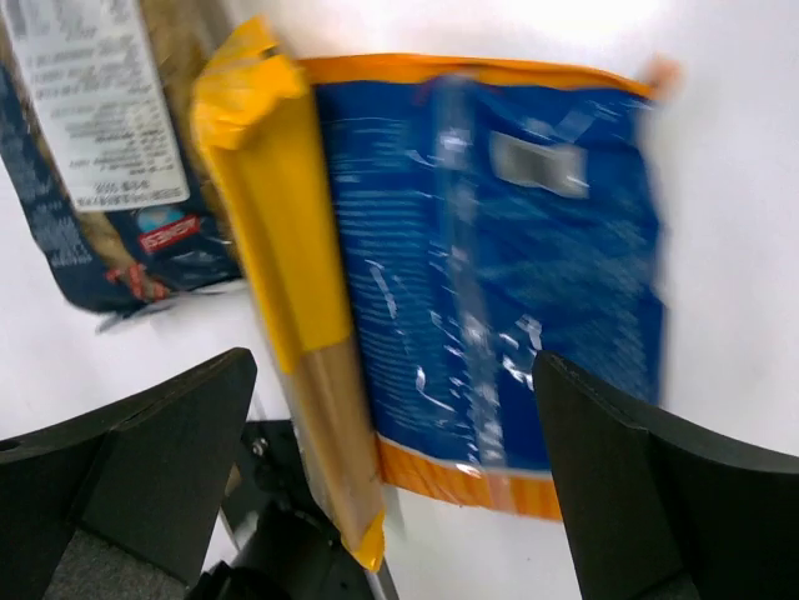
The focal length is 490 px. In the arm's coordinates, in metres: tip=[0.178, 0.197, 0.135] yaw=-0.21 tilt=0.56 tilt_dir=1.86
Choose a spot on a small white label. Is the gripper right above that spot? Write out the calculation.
Small white label: pixel (90, 74)
Where the gripper would land: (451, 272)
Gap right in the picture ~ -0.155 m
Gap up in the picture ~ 0.083 m
Picture right, in the arm's axes = (cos(yaw), sin(yaw)) = (cos(-0.21), sin(-0.21)) = (0.978, -0.208)
Picture up, in the arm's axes = (-sin(yaw), cos(yaw)) = (0.208, 0.978)
Move = gap right * picture right + gap up * picture up = -0.155 * (0.978, -0.208) + 0.083 * (0.208, 0.978) = (-0.134, 0.113) m
Goal = tip + move = (0.178, 0.197) + (-0.134, 0.113) = (0.044, 0.310) m
Distance to move = sqrt((-0.134)**2 + 0.113**2) = 0.175 m
Lined up (within 0.02 m)? 0.175 >= 0.02, so no
